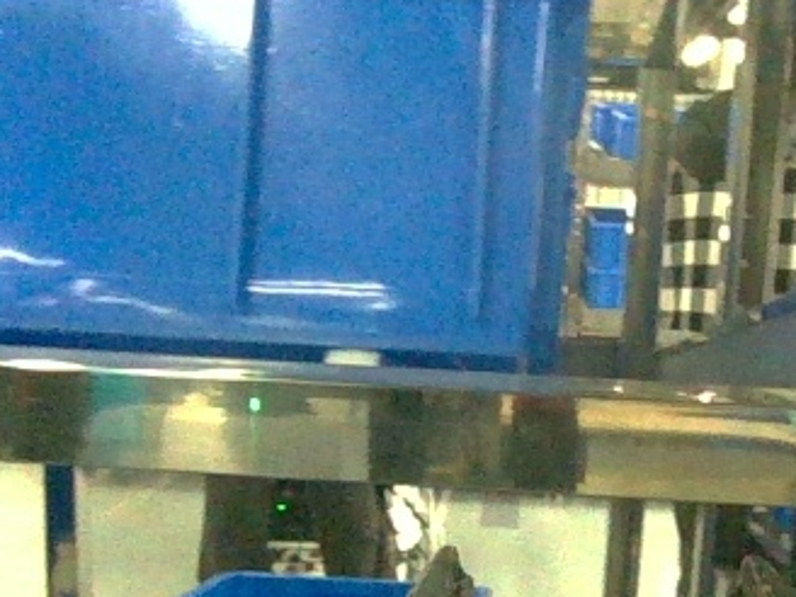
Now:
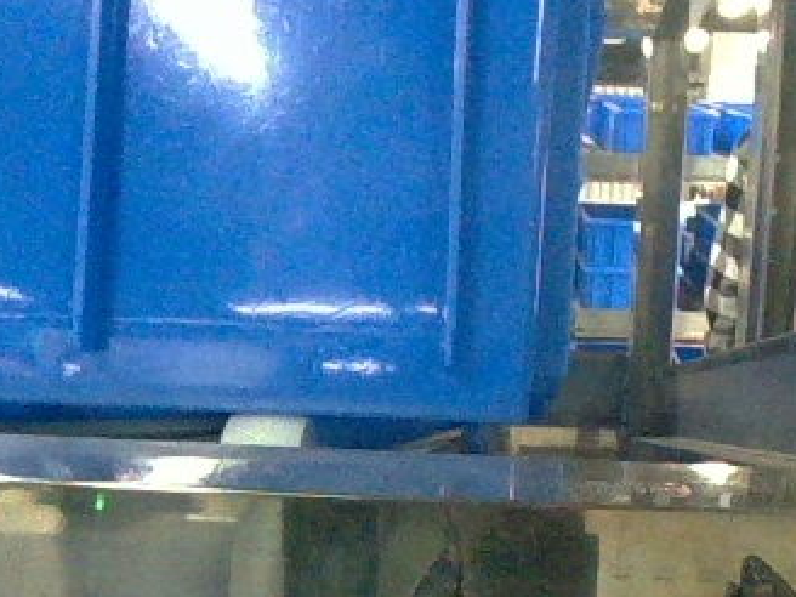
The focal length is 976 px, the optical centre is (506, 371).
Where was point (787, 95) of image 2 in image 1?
[758, 117]
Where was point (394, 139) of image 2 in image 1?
[440, 170]
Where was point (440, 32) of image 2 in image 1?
[472, 99]
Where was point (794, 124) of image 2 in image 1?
[765, 142]
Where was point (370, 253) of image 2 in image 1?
[422, 246]
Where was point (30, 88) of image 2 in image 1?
[198, 132]
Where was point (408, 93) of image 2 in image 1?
[450, 139]
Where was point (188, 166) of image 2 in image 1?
[302, 185]
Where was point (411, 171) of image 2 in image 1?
[451, 191]
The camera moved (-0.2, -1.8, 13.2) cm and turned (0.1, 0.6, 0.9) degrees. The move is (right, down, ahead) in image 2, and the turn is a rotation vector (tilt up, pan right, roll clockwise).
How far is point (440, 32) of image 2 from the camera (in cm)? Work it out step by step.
In image 1: (472, 99)
Lens distortion: small
Corrected for the turn = (472, 99) rotated by (-0.1, -0.6, -0.9) degrees = (458, 101)
Disparity in y = 101 − 32 = 69 px
Pixels from centre = 101 − 371 = -270 px
Depth = (focal length × move down − pixels from centre × move ahead) ÷ disparity = (976 × (-1.8) − (-270) × 13.2) ÷ 69 = (-1756.8 − (-3564)) ÷ 69 = 1807.2 ÷ 69 = 26.2 cm
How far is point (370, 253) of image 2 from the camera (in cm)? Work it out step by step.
In image 1: (422, 246)
Lens distortion: small
Corrected for the turn = (422, 246) rotated by (-0.1, -0.6, -0.9) degrees = (410, 249)
Disparity in x = 410 − 370 = 40 px
Pixels from centre = 410 − 506 = -96 px
Depth = (focal length × move right − pixels from centre × move ahead) ÷ disparity = (976 × (-0.2) − (-96) × 13.2) ÷ 40 = (-195.2 − (-1267.2)) ÷ 40 = 1072 ÷ 40 = 26.8 cm
